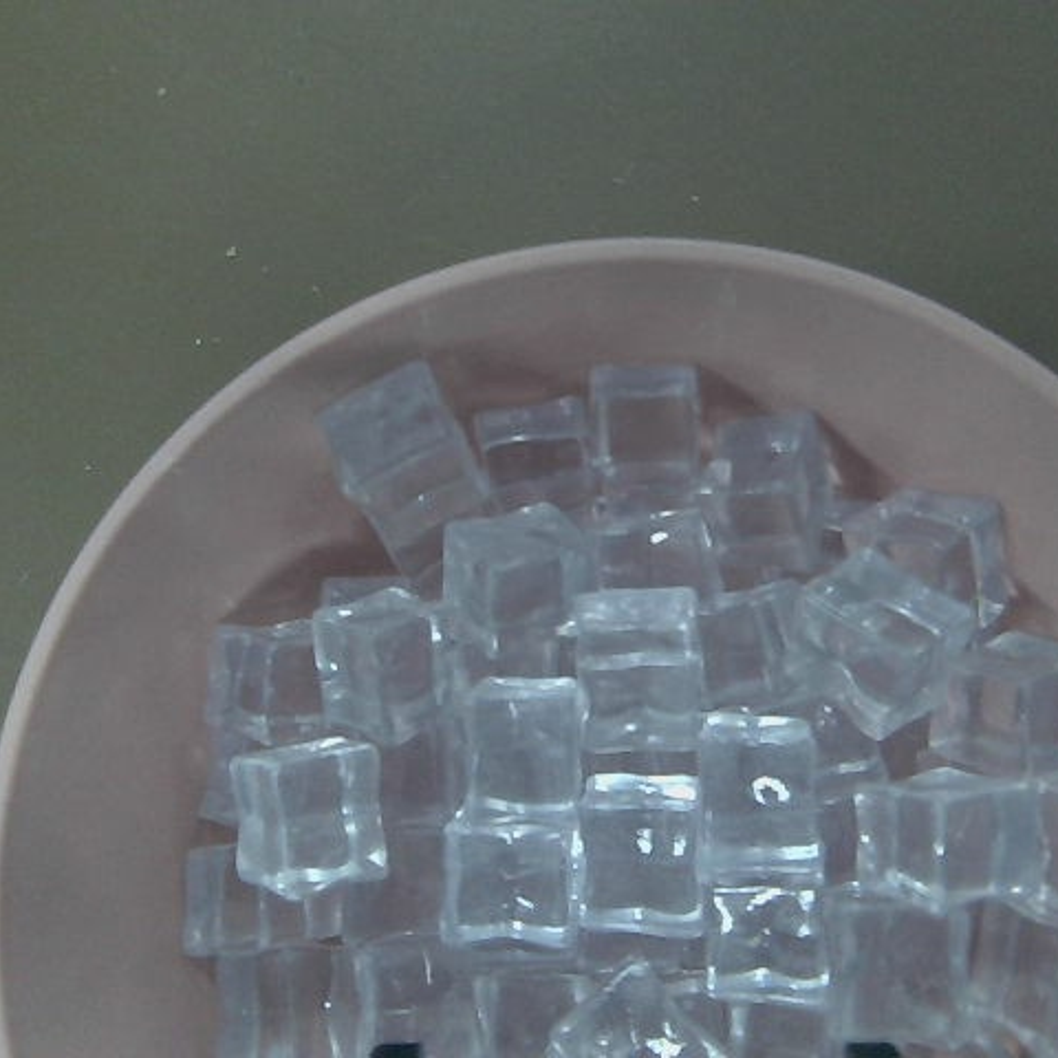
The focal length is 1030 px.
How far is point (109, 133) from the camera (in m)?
0.273
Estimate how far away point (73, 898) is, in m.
0.171
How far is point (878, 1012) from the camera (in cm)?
18.0
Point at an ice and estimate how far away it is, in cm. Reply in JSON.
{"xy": [307, 799], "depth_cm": 18.7}
